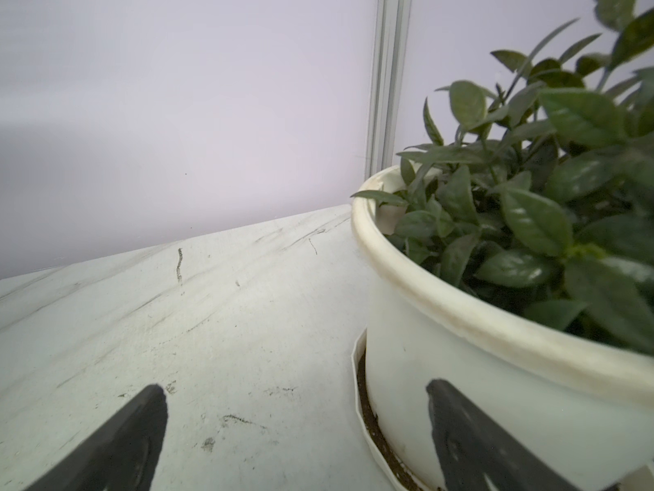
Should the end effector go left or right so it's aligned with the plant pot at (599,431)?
right

